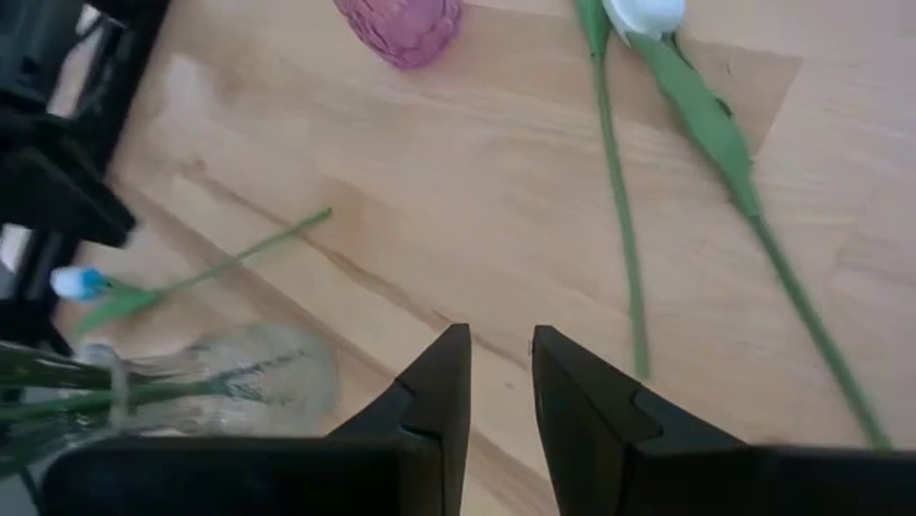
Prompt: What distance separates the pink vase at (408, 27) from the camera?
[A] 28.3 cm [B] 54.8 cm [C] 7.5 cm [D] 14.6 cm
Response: [A]

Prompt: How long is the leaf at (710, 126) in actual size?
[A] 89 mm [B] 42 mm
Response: [A]

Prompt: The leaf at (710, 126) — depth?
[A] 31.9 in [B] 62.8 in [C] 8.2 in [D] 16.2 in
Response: [C]

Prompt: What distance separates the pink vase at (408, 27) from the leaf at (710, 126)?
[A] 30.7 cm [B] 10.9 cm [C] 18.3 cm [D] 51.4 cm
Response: [C]

